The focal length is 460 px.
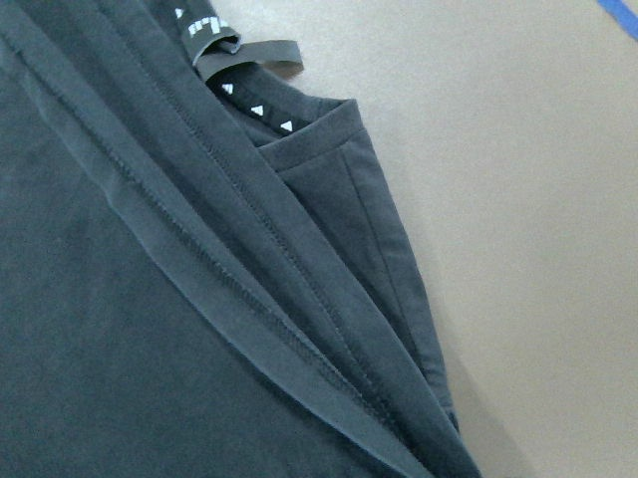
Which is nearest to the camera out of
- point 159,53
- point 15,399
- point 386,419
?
point 386,419

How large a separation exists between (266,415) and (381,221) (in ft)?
0.34

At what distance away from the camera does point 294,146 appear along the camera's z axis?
0.22m

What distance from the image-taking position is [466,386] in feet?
0.68

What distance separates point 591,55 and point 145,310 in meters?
0.26

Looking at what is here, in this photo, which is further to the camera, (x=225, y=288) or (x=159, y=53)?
(x=159, y=53)

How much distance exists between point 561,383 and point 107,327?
21.1 cm

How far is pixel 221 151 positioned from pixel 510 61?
0.15m

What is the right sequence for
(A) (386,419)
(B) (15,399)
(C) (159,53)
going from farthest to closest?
(C) (159,53)
(B) (15,399)
(A) (386,419)

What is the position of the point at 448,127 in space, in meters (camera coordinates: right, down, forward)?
(0.064, -0.055, 0.232)

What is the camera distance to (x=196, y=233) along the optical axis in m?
0.22

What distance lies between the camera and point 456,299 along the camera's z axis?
0.21 metres

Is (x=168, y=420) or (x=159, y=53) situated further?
(x=159, y=53)

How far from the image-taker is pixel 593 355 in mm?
203

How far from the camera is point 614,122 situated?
224mm

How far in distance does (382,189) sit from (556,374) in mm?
113

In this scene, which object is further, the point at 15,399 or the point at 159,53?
the point at 159,53

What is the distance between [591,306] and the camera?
0.679 feet

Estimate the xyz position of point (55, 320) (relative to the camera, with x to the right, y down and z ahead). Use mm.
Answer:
(-130, 41, 226)

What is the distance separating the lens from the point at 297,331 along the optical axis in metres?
0.21

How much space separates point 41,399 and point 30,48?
19.4 centimetres

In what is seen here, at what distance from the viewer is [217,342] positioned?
215mm

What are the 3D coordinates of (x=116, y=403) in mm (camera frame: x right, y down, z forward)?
(-95, 78, 215)
